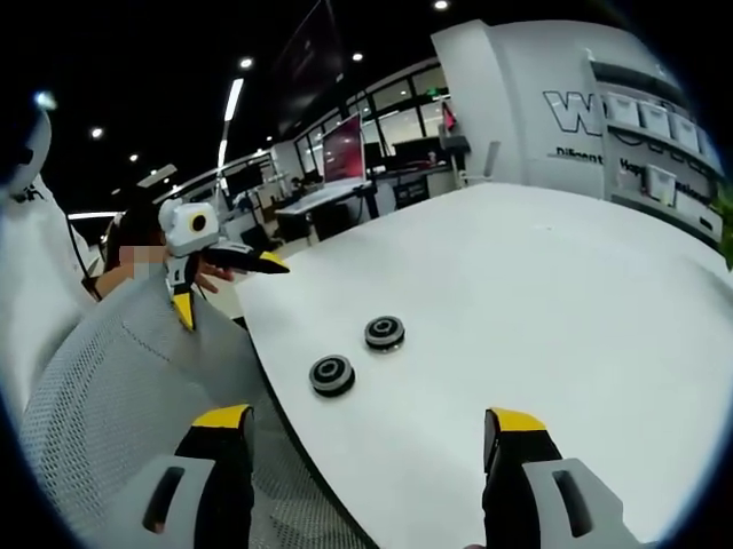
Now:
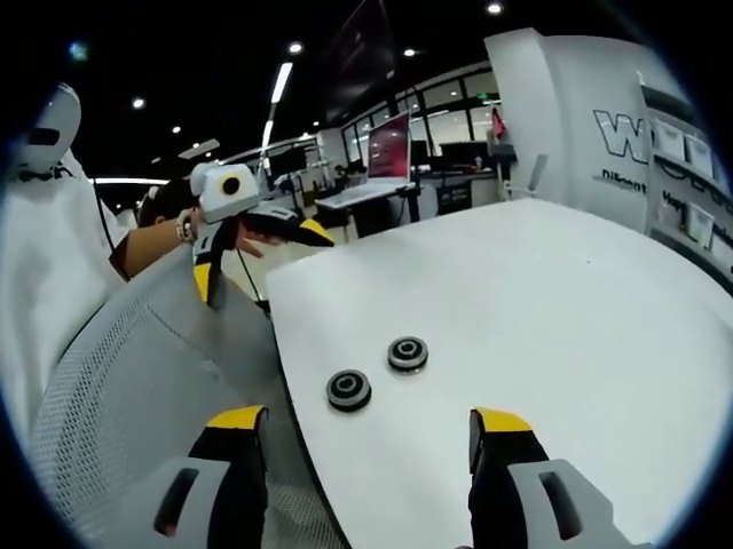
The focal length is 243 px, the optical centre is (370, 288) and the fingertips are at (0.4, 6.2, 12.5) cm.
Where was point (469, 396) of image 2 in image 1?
[452, 373]
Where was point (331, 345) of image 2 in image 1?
[308, 338]
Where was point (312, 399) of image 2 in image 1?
[296, 391]
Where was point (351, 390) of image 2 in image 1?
[333, 374]
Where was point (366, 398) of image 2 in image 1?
[349, 380]
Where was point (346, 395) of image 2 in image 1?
[329, 379]
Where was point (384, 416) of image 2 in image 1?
[369, 398]
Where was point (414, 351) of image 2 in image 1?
[389, 328]
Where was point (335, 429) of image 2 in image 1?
[323, 415]
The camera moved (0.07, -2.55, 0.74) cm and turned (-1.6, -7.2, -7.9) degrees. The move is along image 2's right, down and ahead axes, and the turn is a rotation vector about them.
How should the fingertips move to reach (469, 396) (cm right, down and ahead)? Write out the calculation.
Same point in image 1: (452, 373)
Lens distortion: too large to triangulate
Estimated depth: about 19.5 cm
Right of the camera: about 9.1 cm
Down from the camera: about 9.9 cm
Offset = (right, down, depth) - fingertips = (9.1, 9.9, 19.5) - (0.4, 6.2, 12.5) = (8.7, 3.7, 7.0) cm
Would closing now pinch that exact spot? no
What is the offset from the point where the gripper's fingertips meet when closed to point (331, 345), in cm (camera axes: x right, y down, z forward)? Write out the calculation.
Same point in image 1: (308, 338)
Lens distortion: small
Without the rotation = (308, 338) rotated by (1.6, 7.2, 7.9) degrees = (334, 323)
Shift in y = 323 - 345 = -22 px
Pixels from centre = 323 - 288 = 35 px
Depth = (focal length * move down - pixels from centre * move ahead) / shift = (243 * (-2.55) - 35 * 0.74) / (-22) = (-619.65 - 25.9) / (-22) = -645.55 / (-22) = 29.3 cm
Right of the camera: about -4.8 cm
Down from the camera: about 7.1 cm
Offset = (right, down, depth) - fingertips = (-4.8, 7.1, 29.3) - (0.4, 6.2, 12.5) = (-5.2, 0.9, 16.8) cm
Would closing now pinch that exact spot? no
